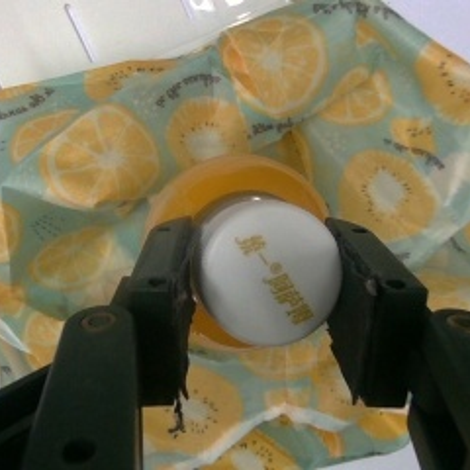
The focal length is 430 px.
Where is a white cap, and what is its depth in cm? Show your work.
Position in the image: (269, 269)
Opposite edges: (267, 198), (267, 345)
Span in the image = 345 - 198 = 147 px
Real span ~ 3.2 cm
Depth = focal length * real span / span in the image = 430 * 3.2 / 147 = 9.4 cm
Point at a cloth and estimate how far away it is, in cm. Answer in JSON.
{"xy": [324, 89], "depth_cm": 20.3}
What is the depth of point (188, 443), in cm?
19.5
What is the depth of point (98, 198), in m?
0.163
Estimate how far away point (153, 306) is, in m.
0.077
